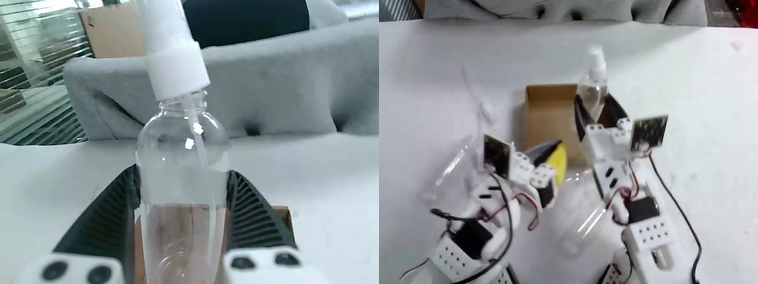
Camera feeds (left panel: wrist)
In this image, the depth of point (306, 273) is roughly 7.1 cm.
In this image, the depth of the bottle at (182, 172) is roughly 12.0 cm.
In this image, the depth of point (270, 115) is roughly 42.0 cm.
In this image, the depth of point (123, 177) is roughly 12.3 cm.
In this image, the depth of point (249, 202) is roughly 10.8 cm.
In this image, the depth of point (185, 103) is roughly 11.3 cm.
